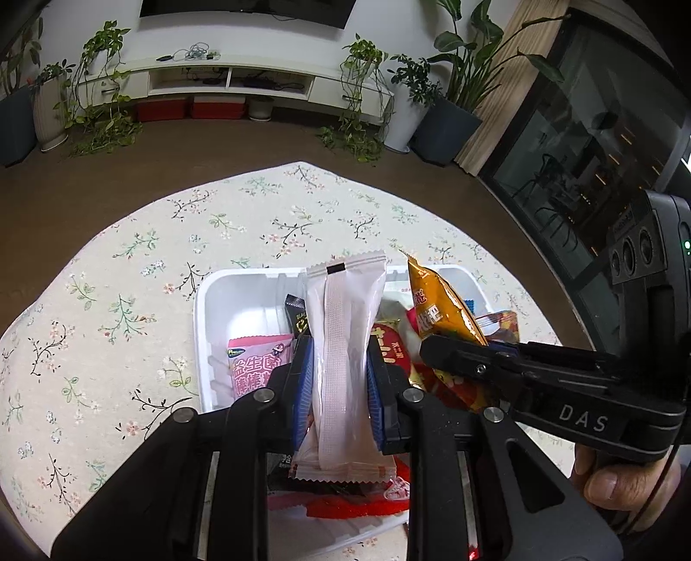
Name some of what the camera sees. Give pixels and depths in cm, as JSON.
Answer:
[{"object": "orange packet", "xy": [441, 311], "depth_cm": 15.1}, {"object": "white tray", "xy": [207, 302], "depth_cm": 17.4}, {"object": "white low cabinet", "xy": [233, 78], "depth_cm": 121.1}, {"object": "floral cloth", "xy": [130, 281], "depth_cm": 18.5}, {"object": "long pale pink snack packet", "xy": [343, 345], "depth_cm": 11.5}]

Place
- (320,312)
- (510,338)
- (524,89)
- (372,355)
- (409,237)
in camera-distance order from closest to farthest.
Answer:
1. (372,355)
2. (320,312)
3. (510,338)
4. (409,237)
5. (524,89)

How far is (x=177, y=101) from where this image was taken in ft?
3.761

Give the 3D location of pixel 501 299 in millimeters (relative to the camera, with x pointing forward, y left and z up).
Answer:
(336, -239, -32)

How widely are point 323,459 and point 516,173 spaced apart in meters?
3.010

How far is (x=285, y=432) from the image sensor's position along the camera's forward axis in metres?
0.065

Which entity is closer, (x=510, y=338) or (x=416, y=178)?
(x=510, y=338)

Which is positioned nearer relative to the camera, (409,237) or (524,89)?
(409,237)

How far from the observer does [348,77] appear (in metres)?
1.268

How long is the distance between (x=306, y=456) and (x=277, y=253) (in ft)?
0.665

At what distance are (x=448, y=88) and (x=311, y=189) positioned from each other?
6.557 ft

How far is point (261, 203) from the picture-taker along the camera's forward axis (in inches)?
11.61

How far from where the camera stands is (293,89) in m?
1.366

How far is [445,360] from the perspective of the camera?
12.7cm

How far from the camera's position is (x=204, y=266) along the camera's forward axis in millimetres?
221

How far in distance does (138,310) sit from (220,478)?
19.0cm

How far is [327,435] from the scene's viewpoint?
0.298ft

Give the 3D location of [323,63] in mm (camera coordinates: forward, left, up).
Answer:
(1391, 92, 1471)
